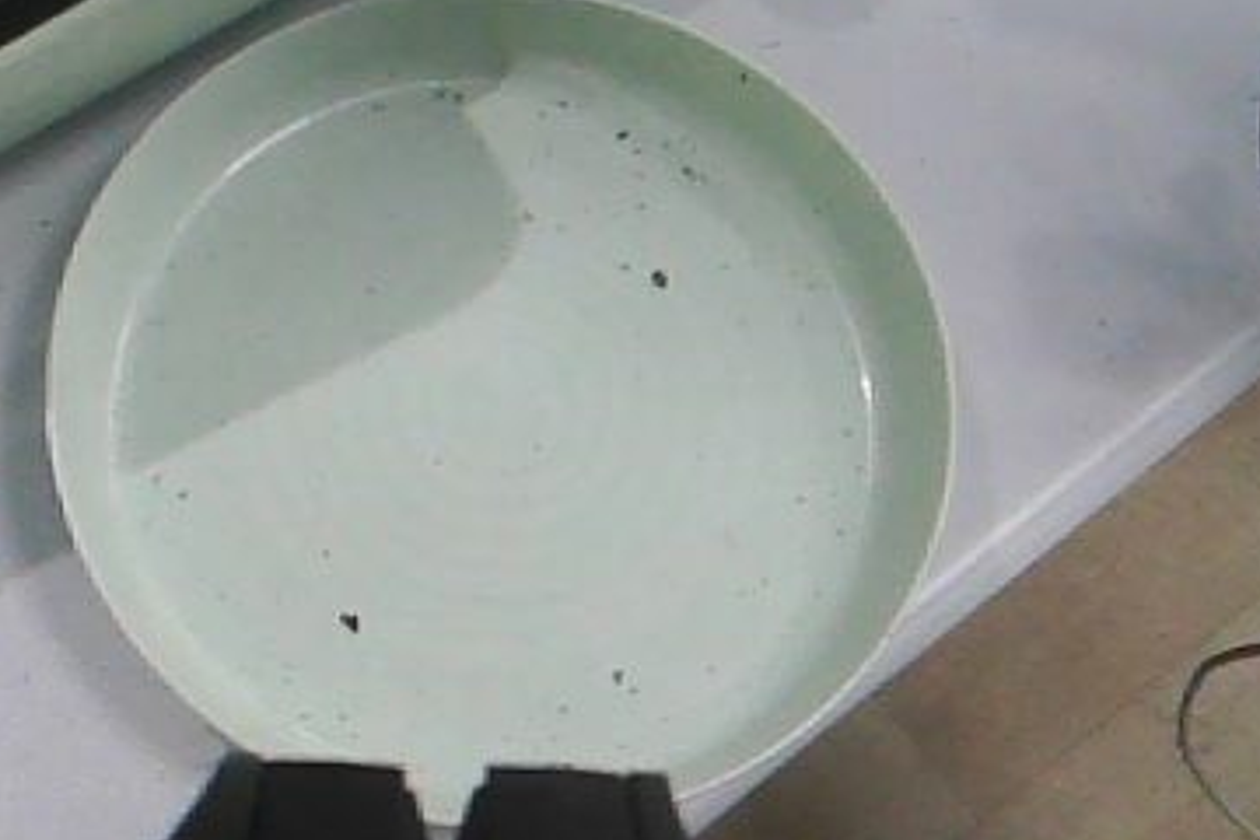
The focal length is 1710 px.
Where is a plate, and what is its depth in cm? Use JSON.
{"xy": [502, 365], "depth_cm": 36.6}
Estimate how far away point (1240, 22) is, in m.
0.412
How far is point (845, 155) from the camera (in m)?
0.371
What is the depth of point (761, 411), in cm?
36.6
